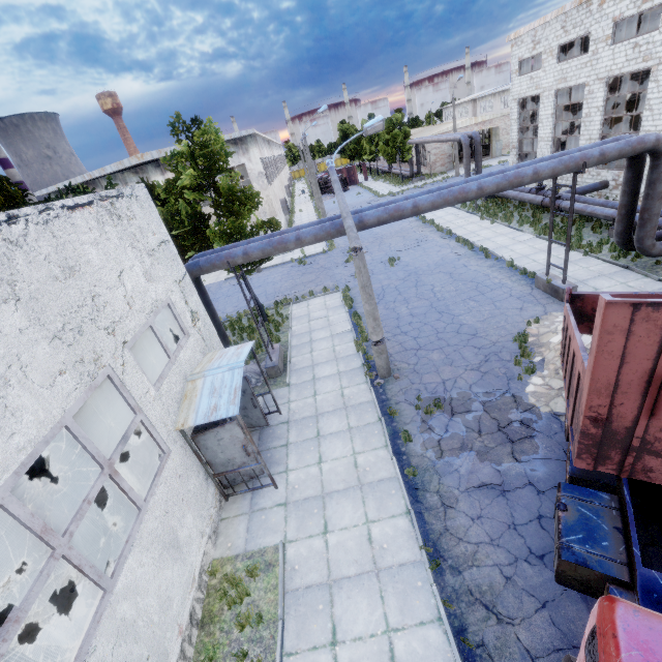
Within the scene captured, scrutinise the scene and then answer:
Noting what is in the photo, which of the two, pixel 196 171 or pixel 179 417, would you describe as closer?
pixel 179 417

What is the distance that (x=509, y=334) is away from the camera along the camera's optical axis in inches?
488

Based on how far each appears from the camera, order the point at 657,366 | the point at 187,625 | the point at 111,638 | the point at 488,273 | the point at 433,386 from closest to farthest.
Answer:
the point at 657,366 < the point at 111,638 < the point at 187,625 < the point at 433,386 < the point at 488,273

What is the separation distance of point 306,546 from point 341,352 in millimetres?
7773

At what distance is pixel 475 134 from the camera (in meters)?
29.3

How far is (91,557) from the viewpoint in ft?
28.3

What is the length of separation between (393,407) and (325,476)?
10.2 feet

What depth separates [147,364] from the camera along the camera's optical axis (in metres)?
12.0

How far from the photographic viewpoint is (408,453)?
29.7 ft

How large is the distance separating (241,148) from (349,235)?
23585mm

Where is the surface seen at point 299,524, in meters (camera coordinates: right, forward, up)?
(-0.77, 8.09, -4.74)

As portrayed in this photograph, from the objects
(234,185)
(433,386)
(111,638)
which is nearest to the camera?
(111,638)

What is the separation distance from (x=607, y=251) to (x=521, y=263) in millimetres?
3624

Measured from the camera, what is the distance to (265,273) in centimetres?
2677

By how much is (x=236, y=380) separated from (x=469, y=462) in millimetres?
6259

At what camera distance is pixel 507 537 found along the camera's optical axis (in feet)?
22.2

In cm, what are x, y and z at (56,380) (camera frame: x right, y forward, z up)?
(-419, 505, -75)

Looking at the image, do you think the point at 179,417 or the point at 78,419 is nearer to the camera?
the point at 179,417

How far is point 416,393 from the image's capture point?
35.6ft

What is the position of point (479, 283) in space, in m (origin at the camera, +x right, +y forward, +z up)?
(7.33, 16.34, 2.32)

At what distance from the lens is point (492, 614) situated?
5824 millimetres

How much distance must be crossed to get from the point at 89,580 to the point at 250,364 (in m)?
10.5

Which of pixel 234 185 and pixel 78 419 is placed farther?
pixel 234 185
